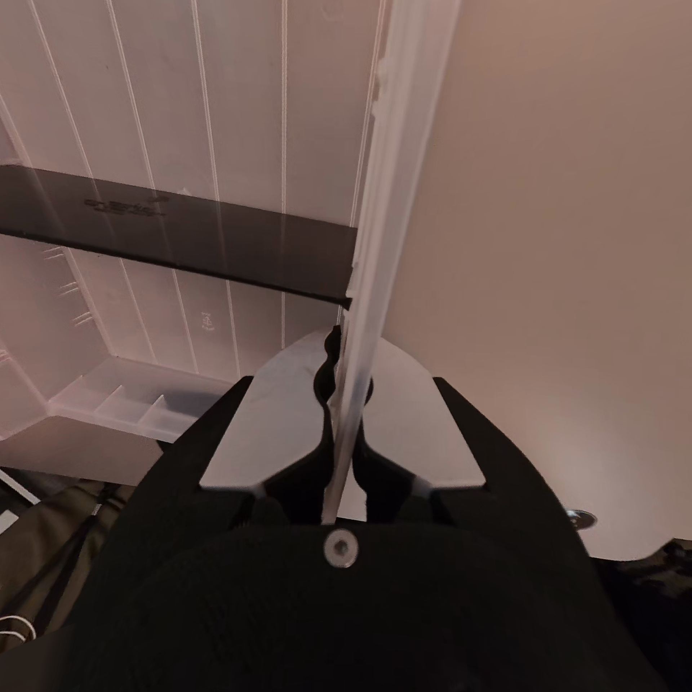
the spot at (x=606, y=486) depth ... 22.3cm
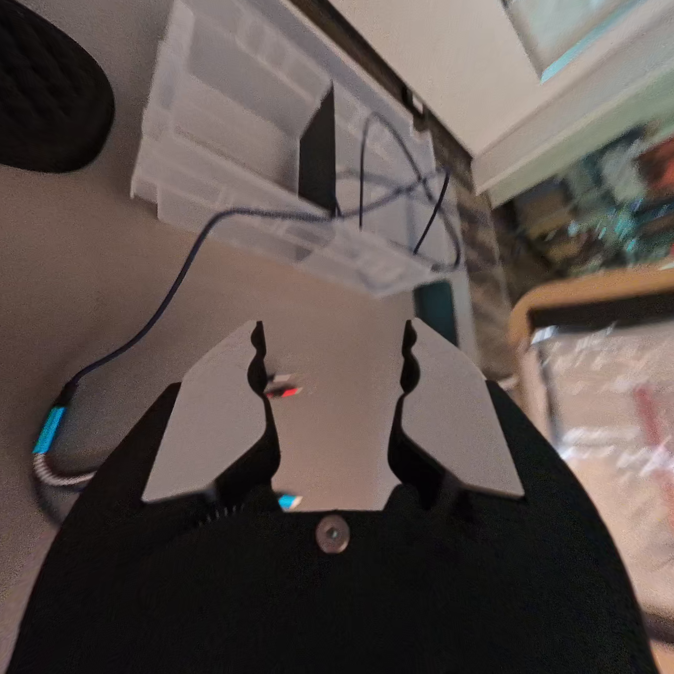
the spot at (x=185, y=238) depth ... 25.3cm
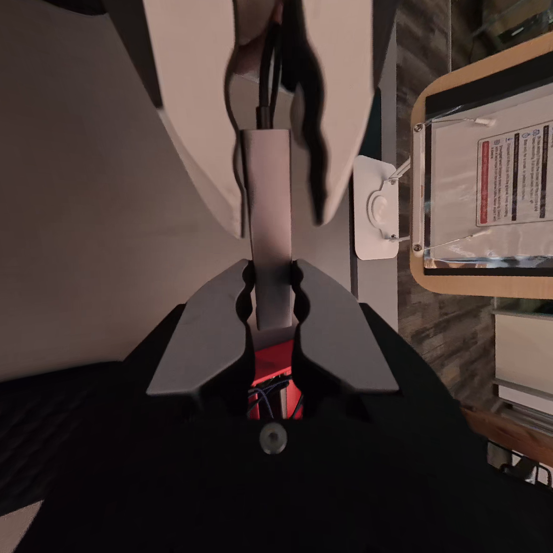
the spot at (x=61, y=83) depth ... 24.8cm
